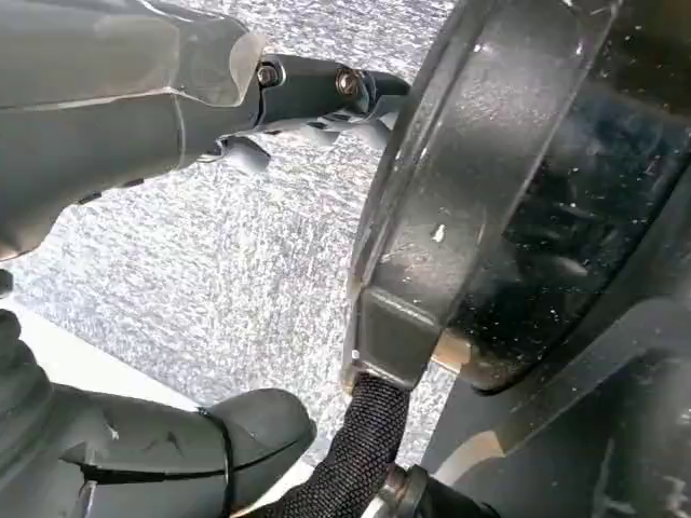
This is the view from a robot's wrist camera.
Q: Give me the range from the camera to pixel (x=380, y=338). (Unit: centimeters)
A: 10.3 centimeters
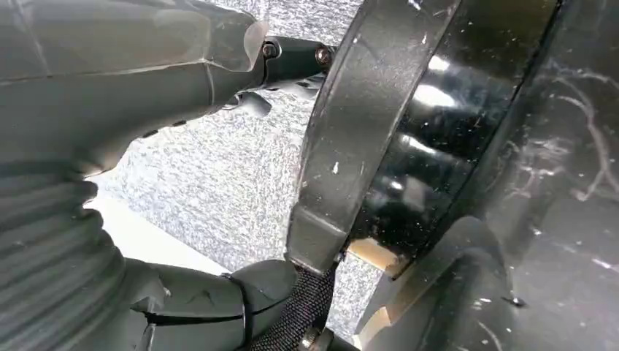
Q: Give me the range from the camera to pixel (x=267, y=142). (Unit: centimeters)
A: 126.1 centimeters
